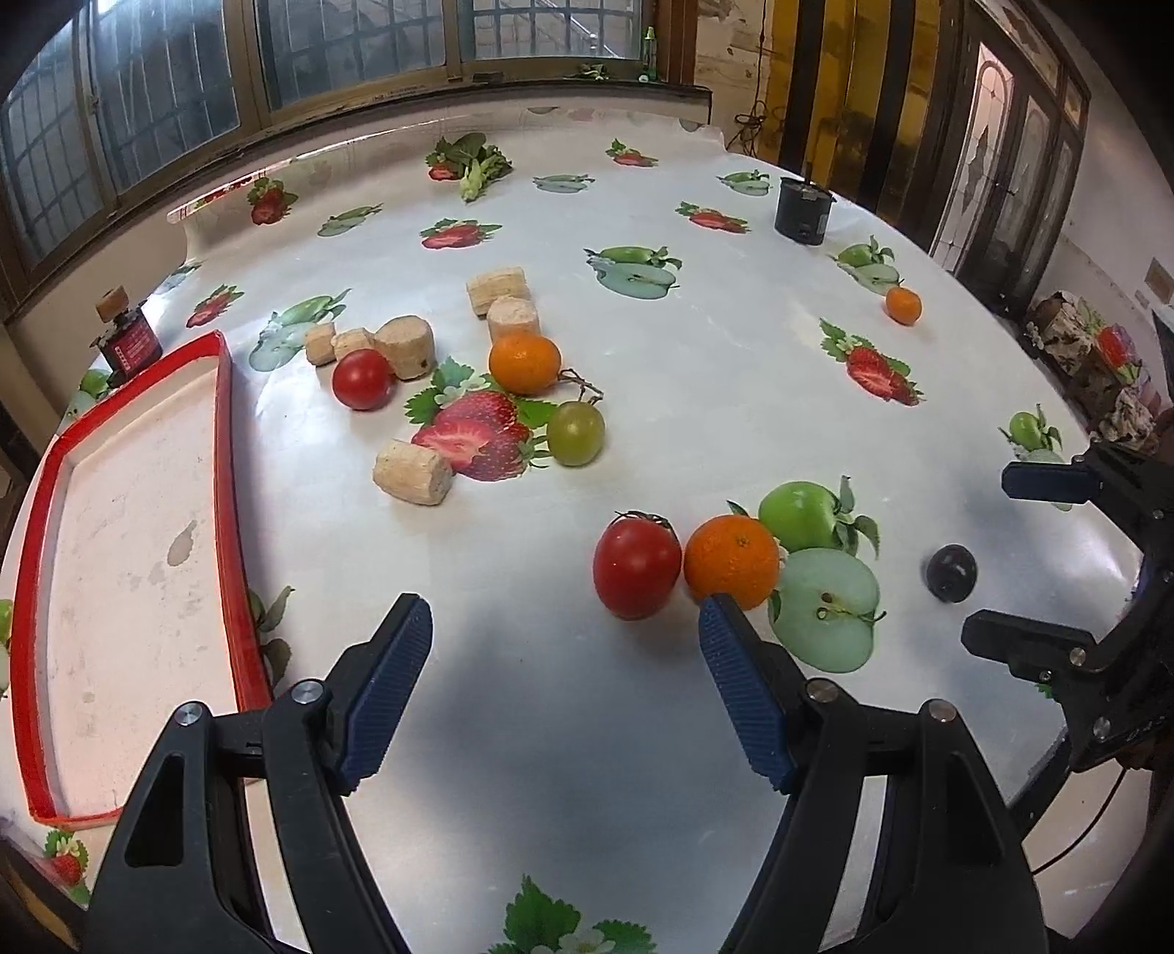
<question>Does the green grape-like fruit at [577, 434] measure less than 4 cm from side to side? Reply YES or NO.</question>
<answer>YES</answer>
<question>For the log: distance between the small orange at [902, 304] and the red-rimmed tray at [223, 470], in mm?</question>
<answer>498</answer>
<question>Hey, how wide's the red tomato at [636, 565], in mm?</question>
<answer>30</answer>
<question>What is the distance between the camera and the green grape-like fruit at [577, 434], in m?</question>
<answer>0.192</answer>
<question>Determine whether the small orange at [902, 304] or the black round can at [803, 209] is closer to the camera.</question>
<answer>small orange</answer>
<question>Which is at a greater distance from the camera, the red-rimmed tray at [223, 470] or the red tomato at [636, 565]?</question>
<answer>red-rimmed tray</answer>
